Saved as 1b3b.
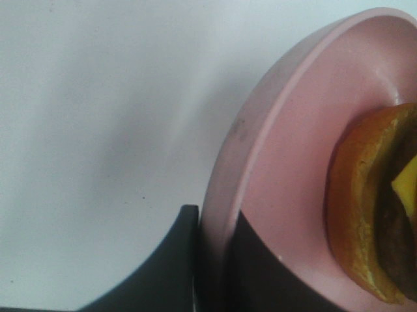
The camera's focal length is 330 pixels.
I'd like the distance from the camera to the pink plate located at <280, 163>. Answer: It's roughly 14.4 cm from the lens.
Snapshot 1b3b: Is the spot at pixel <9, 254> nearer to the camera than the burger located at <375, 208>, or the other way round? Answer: I'd say the burger located at <375, 208>.
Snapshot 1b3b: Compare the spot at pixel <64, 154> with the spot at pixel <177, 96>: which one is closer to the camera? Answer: The spot at pixel <64, 154> is closer.
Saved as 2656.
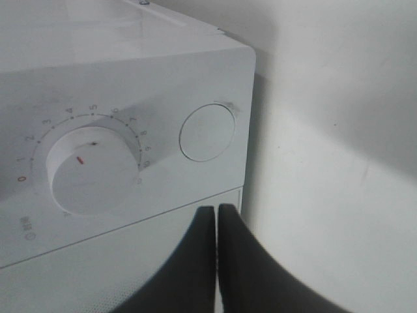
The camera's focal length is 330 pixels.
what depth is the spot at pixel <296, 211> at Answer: Estimated at 18.9 cm.
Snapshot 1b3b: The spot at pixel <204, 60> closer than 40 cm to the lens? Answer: yes
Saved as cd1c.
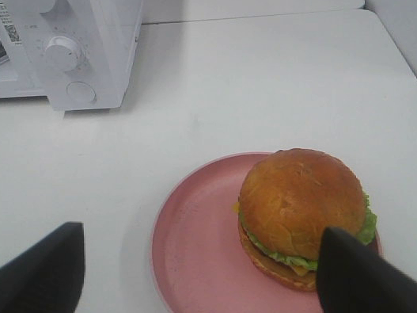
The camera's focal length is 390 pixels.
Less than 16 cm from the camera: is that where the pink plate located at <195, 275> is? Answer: no
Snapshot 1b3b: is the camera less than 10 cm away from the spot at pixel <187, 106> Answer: no
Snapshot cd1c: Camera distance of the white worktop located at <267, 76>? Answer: 57.8 cm, roughly.
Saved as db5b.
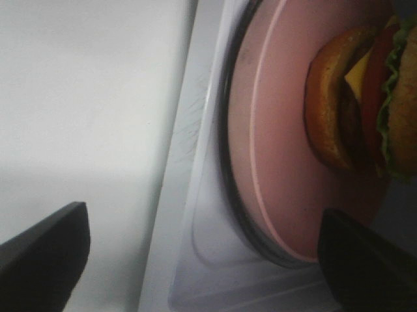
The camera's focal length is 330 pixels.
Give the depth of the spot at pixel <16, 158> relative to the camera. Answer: Close to 17.0 cm.
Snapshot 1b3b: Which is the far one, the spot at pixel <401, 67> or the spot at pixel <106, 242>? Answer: My answer is the spot at pixel <106, 242>.
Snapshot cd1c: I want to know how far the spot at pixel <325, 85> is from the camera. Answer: Somewhere near 55.6 cm.
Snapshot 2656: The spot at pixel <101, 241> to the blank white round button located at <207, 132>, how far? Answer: The distance is about 8.5 cm.
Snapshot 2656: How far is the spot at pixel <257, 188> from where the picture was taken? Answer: It's roughly 22.2 cm from the lens.
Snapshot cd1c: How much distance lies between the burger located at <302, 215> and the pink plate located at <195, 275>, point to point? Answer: Best guess: 12.4 cm.
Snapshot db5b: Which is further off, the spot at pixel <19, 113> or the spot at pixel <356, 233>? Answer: The spot at pixel <19, 113> is the more distant one.
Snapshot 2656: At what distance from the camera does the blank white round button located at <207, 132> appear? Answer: Depth: 18.2 cm.
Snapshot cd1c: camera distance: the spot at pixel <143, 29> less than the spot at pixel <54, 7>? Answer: no
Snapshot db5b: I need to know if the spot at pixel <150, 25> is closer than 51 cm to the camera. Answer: yes
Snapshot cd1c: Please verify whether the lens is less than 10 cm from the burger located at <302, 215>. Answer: no
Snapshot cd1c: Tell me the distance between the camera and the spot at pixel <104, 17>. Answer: Roughly 47.2 cm from the viewpoint.
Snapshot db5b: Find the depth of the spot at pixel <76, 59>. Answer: I'd estimate 18.7 cm.
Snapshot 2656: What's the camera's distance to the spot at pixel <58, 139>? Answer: 14.4 cm, roughly.
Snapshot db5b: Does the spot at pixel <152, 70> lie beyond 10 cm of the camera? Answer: yes
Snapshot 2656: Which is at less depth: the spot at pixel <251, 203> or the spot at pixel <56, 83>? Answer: Looks like the spot at pixel <56, 83>.
